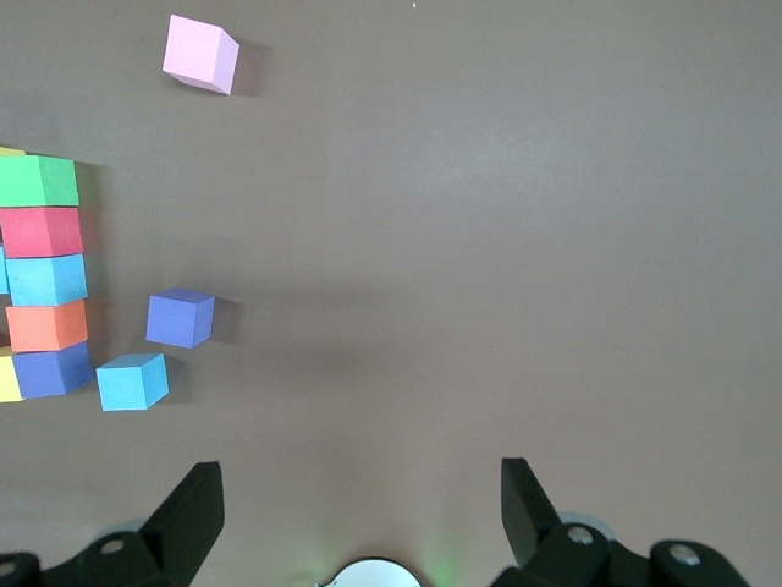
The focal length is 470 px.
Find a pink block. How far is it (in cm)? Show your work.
Pixel: (202, 54)
Endpoints: (193, 84), (207, 25)
Size in the image = √((207 - 193)² + (84 - 25)²) = 61 px
Real size ≈ 6.7 cm
Distance = focal length × real size / size in the image = 470 × 6.7 / 61 = 51.6 cm
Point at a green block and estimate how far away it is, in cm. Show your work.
Pixel: (33, 180)
Endpoints: (38, 155), (39, 205)
Size in the image = √((39 - 38)² + (205 - 155)²) = 50 px
Real size ≈ 6.0 cm
Distance = focal length × real size / size in the image = 470 × 6.0 / 50 = 56.4 cm
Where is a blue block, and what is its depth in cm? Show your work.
Pixel: (180, 317)
Endpoints: (148, 314), (212, 321)
Size in the image = √((212 - 148)² + (321 - 314)²) = 64 px
Real size ≈ 7.9 cm
Distance = focal length × real size / size in the image = 470 × 7.9 / 64 = 58.0 cm
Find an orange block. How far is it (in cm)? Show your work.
Pixel: (37, 327)
Endpoints: (45, 306), (49, 350)
Size in the image = √((49 - 45)² + (350 - 306)²) = 44 px
Real size ≈ 5.8 cm
Distance = focal length × real size / size in the image = 470 × 5.8 / 44 = 62.0 cm
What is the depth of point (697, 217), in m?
0.61
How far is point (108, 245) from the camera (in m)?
0.64
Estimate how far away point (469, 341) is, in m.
0.65
